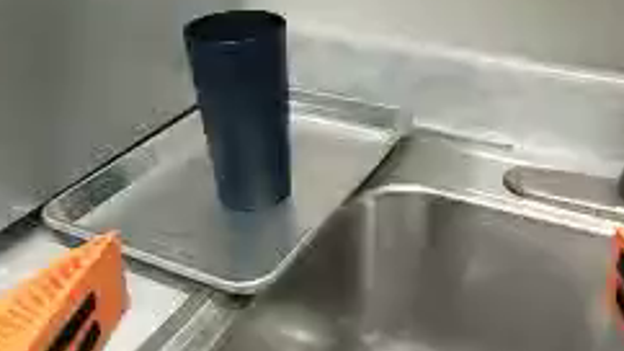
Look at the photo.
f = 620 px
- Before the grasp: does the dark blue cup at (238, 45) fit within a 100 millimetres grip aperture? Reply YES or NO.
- YES
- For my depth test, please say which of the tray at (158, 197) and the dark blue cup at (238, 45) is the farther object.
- the tray
